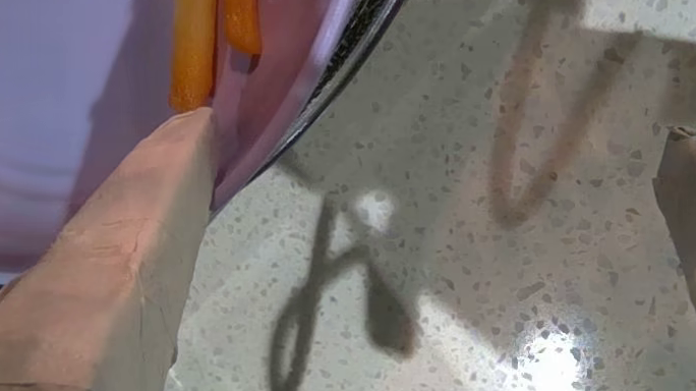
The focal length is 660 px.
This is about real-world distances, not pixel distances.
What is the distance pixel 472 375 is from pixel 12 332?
5.74 inches

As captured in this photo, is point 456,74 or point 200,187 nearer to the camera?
point 200,187

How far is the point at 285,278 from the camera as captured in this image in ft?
0.70

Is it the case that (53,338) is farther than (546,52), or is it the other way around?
(546,52)

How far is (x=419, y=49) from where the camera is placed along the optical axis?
0.582ft

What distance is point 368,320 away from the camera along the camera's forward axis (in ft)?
0.68

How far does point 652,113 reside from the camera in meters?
0.16

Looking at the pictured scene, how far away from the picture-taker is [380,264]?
199 mm

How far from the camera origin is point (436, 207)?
7.33 inches

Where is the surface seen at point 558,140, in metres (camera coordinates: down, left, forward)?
(-0.015, -0.056, 0.170)

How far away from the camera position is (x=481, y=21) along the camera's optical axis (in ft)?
0.56

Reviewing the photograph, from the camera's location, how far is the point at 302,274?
0.694ft

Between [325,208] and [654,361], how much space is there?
0.337ft

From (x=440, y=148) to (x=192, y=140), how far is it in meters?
0.09

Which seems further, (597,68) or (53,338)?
(597,68)

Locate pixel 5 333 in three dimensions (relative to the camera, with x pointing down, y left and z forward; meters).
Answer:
(0.016, 0.040, 0.078)

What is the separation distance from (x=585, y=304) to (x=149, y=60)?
0.435ft

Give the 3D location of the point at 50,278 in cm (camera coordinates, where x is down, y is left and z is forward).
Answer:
(1.0, 3.8, 8.5)

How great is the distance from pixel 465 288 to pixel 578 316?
32 millimetres

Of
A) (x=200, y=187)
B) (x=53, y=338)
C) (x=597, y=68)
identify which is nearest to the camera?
(x=53, y=338)

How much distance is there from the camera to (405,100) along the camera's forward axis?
182 mm

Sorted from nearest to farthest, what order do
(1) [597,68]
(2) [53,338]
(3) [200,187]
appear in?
(2) [53,338] → (3) [200,187] → (1) [597,68]

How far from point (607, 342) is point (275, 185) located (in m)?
0.11
